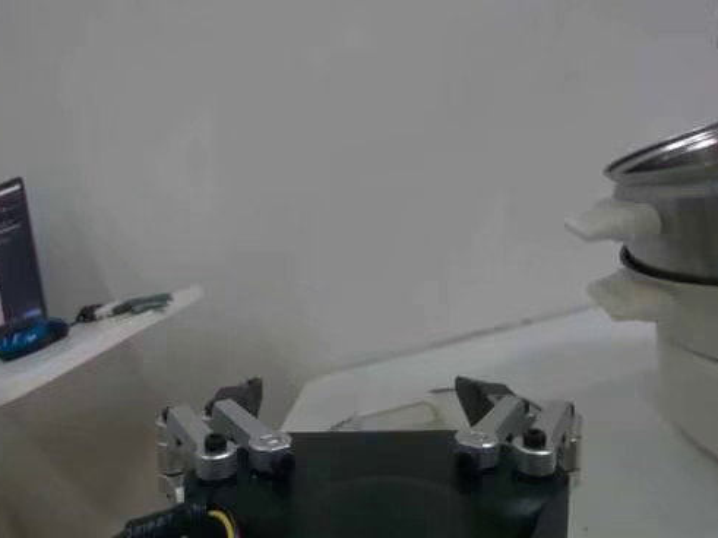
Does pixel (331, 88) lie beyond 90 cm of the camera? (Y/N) N.
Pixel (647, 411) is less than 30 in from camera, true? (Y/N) Y.
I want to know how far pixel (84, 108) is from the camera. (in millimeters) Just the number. 763
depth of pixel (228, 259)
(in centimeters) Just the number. 77.7
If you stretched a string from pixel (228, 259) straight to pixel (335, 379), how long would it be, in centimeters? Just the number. 25.9
